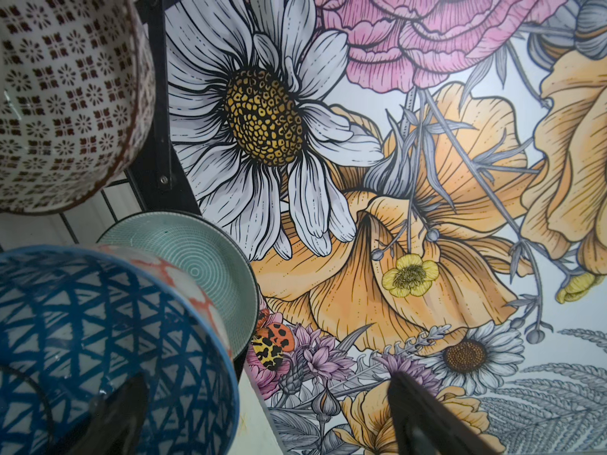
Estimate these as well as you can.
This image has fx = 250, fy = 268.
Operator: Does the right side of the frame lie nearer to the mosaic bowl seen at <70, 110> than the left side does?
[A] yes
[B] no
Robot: B
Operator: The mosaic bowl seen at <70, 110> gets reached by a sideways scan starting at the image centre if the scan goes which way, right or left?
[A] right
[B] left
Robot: B
